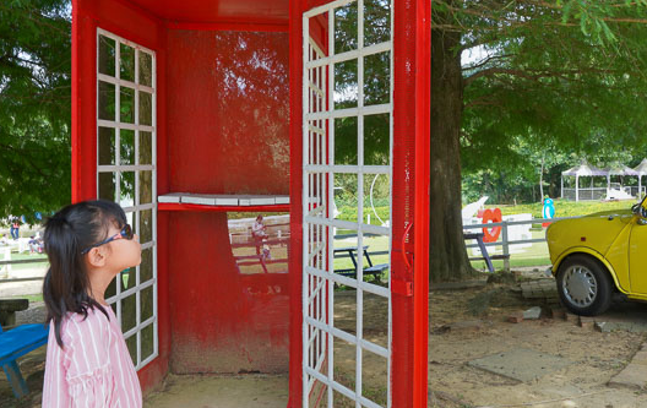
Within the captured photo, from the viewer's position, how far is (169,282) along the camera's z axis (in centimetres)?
550

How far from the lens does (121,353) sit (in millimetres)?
2364

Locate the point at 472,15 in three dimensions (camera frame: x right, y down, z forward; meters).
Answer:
(1.63, -2.06, 6.87)

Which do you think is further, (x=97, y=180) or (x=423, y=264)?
(x=97, y=180)

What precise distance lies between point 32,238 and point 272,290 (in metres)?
21.8

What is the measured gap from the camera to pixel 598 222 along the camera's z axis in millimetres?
6951

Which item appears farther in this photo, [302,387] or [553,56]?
[553,56]

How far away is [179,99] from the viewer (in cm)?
545

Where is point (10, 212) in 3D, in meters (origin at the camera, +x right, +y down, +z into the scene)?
(-3.99, 0.10, 9.13)

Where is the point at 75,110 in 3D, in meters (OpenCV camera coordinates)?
(-1.42, -0.55, 4.04)

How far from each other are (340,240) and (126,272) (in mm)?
10552

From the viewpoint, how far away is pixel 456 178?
971 cm

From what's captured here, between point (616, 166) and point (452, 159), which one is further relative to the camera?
point (616, 166)

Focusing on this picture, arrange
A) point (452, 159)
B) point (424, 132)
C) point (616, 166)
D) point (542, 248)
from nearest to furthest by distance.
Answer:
point (424, 132) → point (452, 159) → point (542, 248) → point (616, 166)

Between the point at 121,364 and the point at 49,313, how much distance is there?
31cm

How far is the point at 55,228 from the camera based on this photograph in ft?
7.07

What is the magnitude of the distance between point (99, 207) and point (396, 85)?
1383mm

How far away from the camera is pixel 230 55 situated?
542 centimetres

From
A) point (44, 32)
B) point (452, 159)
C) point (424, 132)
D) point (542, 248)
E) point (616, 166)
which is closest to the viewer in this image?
point (424, 132)

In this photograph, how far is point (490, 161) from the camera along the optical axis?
11464mm

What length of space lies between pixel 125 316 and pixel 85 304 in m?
2.86

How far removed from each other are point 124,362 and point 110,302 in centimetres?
215

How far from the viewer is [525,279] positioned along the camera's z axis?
9.75 metres
